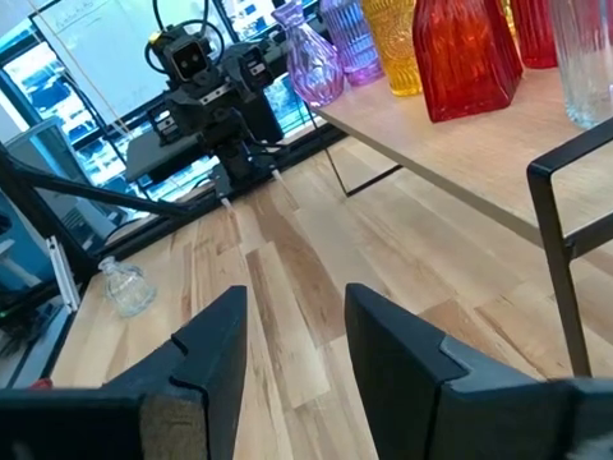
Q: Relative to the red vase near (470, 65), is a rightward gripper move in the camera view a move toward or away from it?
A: toward
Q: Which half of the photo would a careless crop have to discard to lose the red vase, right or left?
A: right
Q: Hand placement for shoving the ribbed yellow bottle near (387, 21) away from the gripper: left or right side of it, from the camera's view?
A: left
